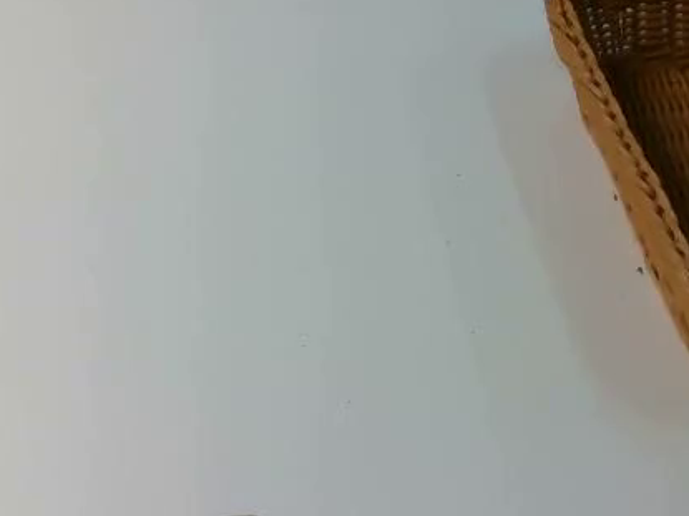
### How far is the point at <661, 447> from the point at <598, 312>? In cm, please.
8.0

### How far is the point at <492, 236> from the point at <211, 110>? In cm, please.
19.5

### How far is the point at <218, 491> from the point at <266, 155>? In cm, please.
22.3

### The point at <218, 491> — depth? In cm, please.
44.4

